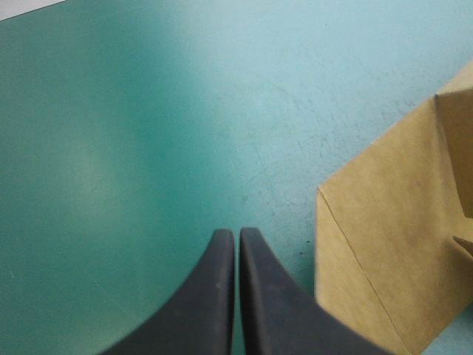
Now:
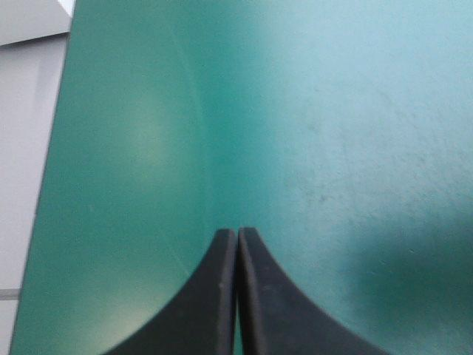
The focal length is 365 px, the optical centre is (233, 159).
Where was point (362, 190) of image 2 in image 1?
[278, 181]
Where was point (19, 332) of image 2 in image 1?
out of view
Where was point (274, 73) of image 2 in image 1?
[177, 90]
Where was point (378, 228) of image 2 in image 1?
[298, 213]
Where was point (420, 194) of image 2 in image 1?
[329, 172]
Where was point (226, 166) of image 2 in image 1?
[148, 190]
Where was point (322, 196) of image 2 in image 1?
[243, 195]
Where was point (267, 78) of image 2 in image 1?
[170, 96]
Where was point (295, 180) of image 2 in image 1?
[215, 187]
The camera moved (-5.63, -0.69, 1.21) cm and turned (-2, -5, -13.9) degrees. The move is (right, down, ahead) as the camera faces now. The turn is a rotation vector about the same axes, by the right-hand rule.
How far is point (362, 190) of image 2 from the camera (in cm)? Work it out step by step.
Same point in image 1: (278, 181)
Lens distortion: small
Without the rotation = (278, 181) rotated by (2, 5, 13.9) degrees = (305, 183)
Parallax in x = 305 − 362 = -57 px
Pixels from centre = 305 − 233 = 72 px
Depth = (focal length × move right − pixels from centre × move ahead) / parallax = (365 × (-5.63) − 72 × 1.21) / (-57) = (-2054.95 − 87.12) / (-57) = -2142.07 / (-57) = 37.6 cm
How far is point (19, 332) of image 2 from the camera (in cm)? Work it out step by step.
Same point in image 1: out of view, so can't triangulate
Depth ≈ 37.0 cm
